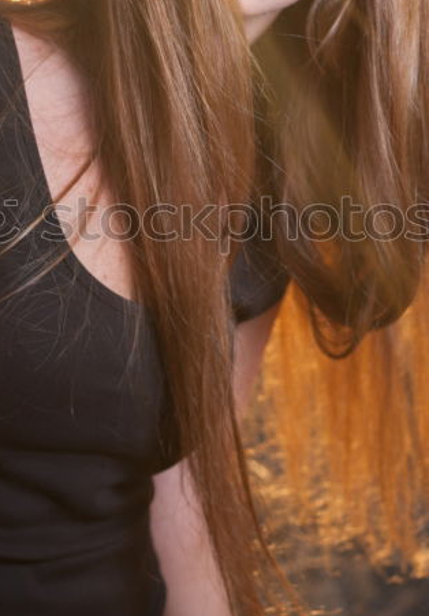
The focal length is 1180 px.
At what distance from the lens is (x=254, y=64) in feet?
4.58

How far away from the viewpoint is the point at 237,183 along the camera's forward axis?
1345mm

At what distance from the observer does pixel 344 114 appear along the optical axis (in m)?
1.56

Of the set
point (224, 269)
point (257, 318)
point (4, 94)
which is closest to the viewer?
point (4, 94)

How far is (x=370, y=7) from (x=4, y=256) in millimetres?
620

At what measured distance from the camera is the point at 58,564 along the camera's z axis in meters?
1.31

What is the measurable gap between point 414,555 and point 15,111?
1188 mm

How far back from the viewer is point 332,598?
283 centimetres

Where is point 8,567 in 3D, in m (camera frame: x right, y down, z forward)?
(-0.22, 0.27, 1.27)

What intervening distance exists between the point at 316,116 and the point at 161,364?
0.47 meters

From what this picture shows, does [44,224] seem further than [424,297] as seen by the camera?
No

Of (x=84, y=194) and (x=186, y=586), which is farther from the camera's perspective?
(x=186, y=586)

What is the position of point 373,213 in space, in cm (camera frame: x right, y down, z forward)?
(21, -12, 153)

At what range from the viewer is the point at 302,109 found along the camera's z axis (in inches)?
62.2

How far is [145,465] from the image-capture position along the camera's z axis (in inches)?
54.0

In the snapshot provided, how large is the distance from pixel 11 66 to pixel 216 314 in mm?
354

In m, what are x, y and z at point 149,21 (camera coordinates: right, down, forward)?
(-0.07, -0.29, 1.20)

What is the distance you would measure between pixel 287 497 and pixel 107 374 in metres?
1.14

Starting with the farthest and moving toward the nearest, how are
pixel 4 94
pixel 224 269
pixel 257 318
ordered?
1. pixel 257 318
2. pixel 224 269
3. pixel 4 94

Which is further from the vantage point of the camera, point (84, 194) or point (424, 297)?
point (424, 297)

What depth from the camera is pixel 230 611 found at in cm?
162

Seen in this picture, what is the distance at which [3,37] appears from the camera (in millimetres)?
1139

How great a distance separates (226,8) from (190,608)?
799 mm
